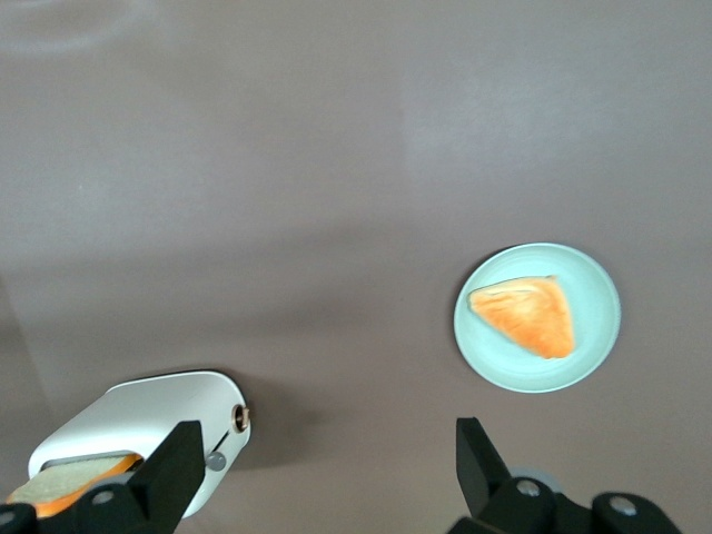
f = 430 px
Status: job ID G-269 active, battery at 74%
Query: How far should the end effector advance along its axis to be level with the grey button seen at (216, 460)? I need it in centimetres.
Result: Looking down the gripper's axis, the fingertips are behind the grey button seen at (216, 460) by 31.6cm.
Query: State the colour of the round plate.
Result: Light turquoise
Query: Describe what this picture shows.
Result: A white toaster with a slice of bread in it sits near black gripper parts, with a triangular piece of toast on a round plate to the right.
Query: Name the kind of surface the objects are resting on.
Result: A plain, smooth grey surface
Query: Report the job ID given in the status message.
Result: G-269
